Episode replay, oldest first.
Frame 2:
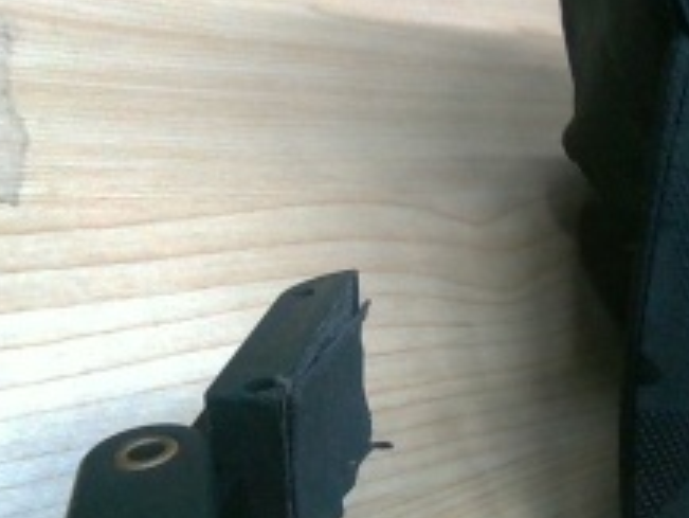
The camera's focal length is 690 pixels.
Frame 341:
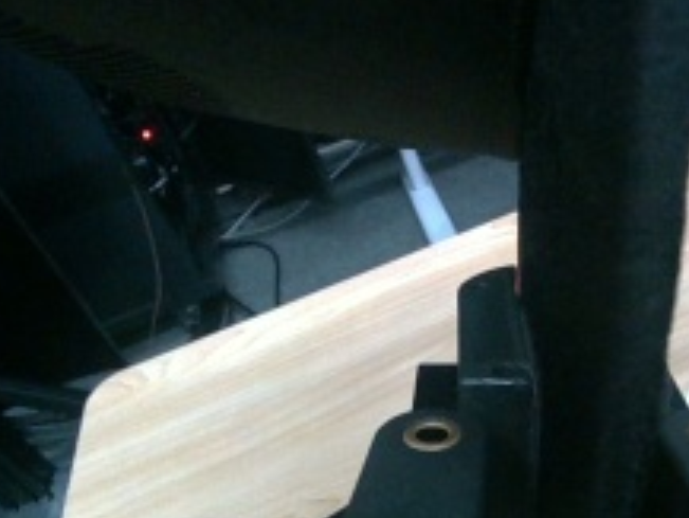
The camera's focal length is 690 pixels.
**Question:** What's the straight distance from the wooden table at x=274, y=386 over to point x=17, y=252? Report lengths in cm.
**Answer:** Approx. 100.3 centimetres

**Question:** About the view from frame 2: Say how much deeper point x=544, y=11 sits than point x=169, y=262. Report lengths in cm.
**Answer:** Approx. 13.9 centimetres

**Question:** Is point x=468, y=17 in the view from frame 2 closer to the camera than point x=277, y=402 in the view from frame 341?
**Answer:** Yes

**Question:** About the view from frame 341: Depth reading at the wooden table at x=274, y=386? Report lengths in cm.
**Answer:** Approx. 44.9 centimetres

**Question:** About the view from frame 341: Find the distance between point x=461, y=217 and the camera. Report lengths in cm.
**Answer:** Approx. 161.3 centimetres

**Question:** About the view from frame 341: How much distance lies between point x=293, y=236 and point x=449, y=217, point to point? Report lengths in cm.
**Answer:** Approx. 42.2 centimetres

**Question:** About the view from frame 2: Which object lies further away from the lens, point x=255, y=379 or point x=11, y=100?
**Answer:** Point x=11, y=100

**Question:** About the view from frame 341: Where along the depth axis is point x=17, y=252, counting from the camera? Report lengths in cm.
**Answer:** Approx. 130.8 centimetres

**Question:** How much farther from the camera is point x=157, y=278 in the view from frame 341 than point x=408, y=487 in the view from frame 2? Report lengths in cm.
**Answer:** 128.6 centimetres

